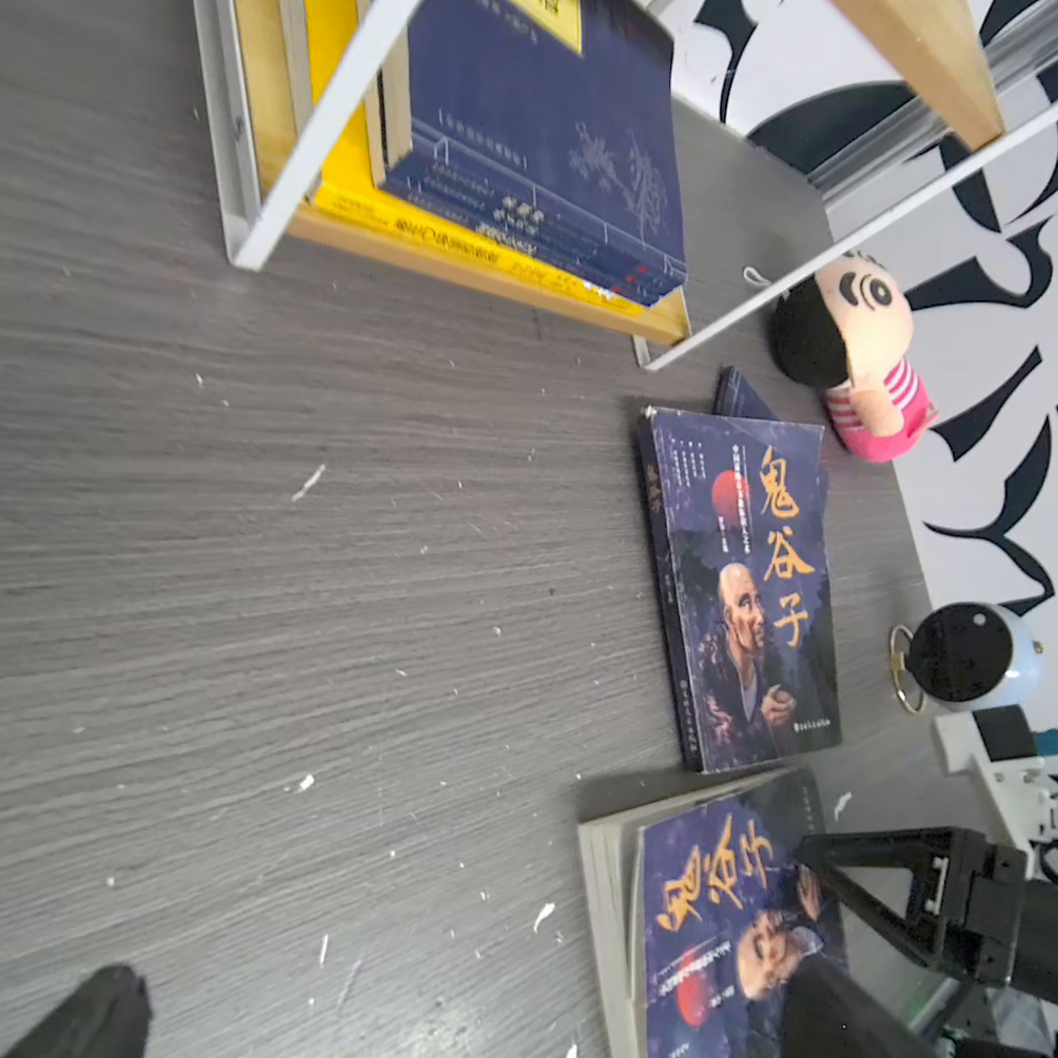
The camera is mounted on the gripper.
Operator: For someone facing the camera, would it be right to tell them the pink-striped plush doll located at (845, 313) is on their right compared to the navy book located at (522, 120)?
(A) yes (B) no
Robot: (B) no
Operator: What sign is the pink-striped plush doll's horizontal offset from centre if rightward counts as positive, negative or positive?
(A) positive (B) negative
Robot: (A) positive
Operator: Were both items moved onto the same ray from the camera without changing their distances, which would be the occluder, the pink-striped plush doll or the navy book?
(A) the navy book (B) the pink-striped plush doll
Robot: (A) the navy book
